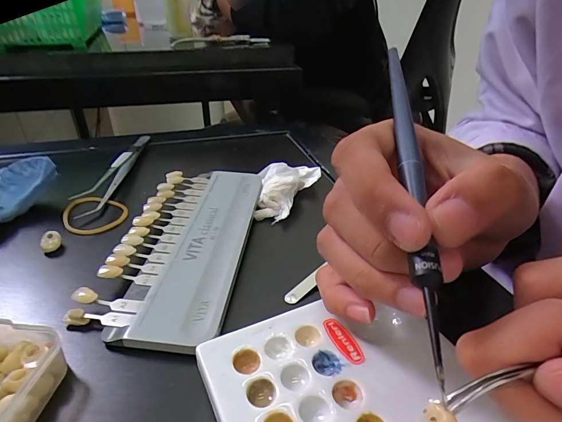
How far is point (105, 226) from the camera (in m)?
0.24
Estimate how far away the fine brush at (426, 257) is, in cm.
12.5
